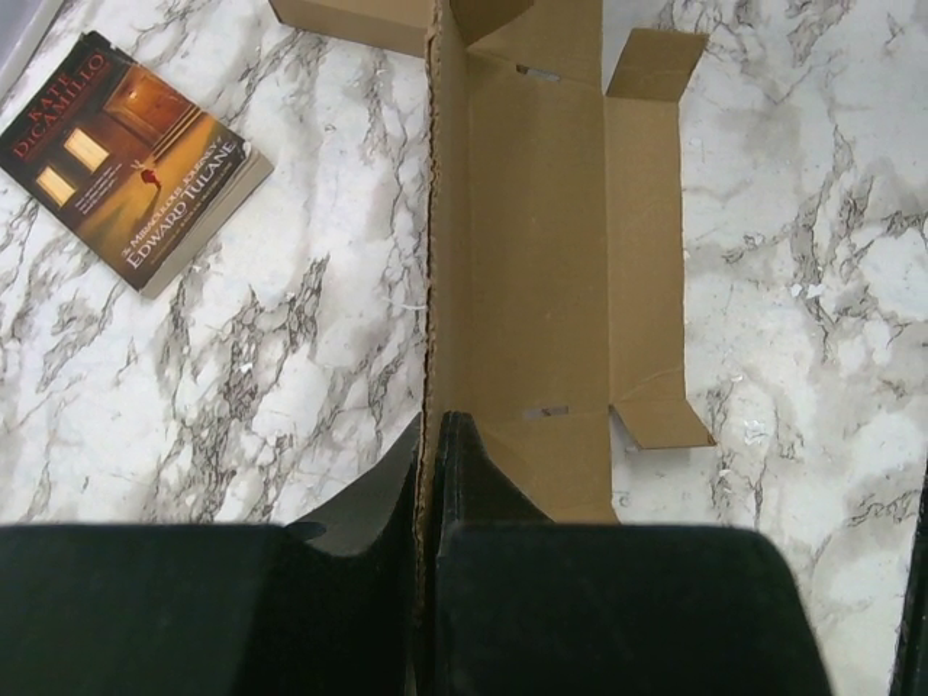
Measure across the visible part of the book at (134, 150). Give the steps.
Actual span ≈ 12.7 cm
Edges: (67, 227), (183, 96)
Apparent span = √((183 - 67)² + (227 - 96)²) = 175 px
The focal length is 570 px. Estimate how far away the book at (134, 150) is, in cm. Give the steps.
Distance = focal length · actual span / apparent span = 570 · 12.7 / 175 = 41.4 cm
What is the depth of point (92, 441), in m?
0.373
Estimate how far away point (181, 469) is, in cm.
35.9
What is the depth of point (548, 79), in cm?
28.8
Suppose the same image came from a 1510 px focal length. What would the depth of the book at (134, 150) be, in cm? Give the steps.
Distance = focal length · actual span / apparent span = 1510 · 12.7 / 175 = 109.6 cm
